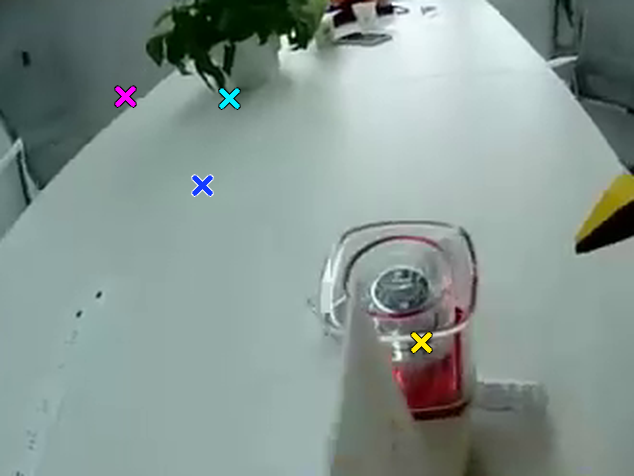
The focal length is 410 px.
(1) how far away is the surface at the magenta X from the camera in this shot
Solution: 2497 millimeters.
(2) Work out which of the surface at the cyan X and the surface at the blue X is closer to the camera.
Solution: The surface at the blue X.
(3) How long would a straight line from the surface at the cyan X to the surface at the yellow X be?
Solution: 832 millimeters.
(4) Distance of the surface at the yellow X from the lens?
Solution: 103 millimeters.
